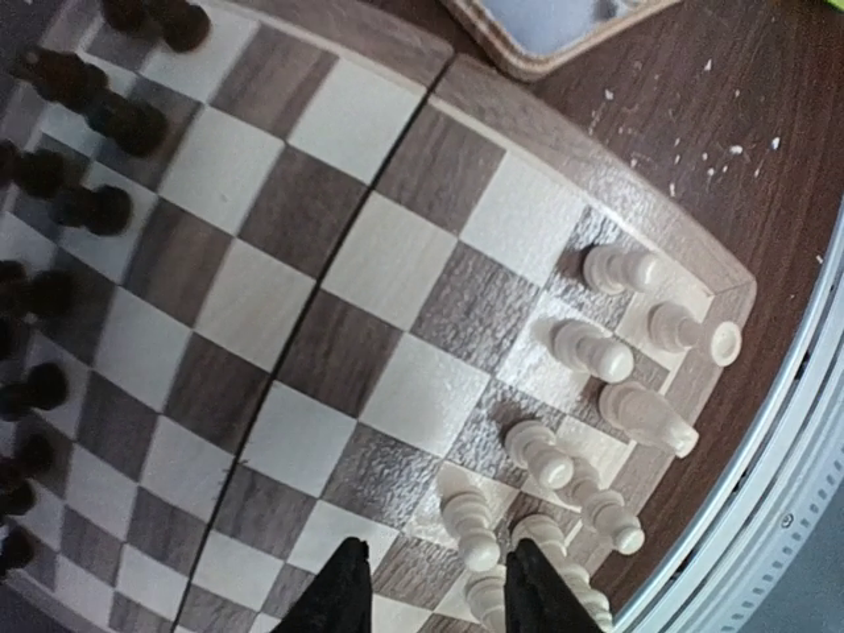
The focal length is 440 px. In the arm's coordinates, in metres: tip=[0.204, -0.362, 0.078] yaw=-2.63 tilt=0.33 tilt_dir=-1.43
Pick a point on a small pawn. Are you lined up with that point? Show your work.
Small pawn: pixel (584, 348)
Spot straight below the gripper: (421, 480)
Error right in the image ≈ 0.044 m
Error up in the image ≈ 0.044 m
Image right, in the arm's axes = (cos(yaw), sin(yaw)) = (cos(-2.63), sin(-2.63)) = (-0.872, -0.490)
Image up, in the arm's axes = (-sin(yaw), cos(yaw)) = (0.490, -0.872)
Move = error right · image right + error up · image up = 0.044 · (-0.872, -0.490) + 0.044 · (0.490, -0.872) = (-0.017, -0.060) m
Target = tip + move = (0.204, -0.362) + (-0.017, -0.060) = (0.187, -0.422) m
Length of the move = √((-0.017)² + (-0.060)²) = 0.062 m
Lined up (within 0.02 m)? 0.062 ≥ 0.02, so no
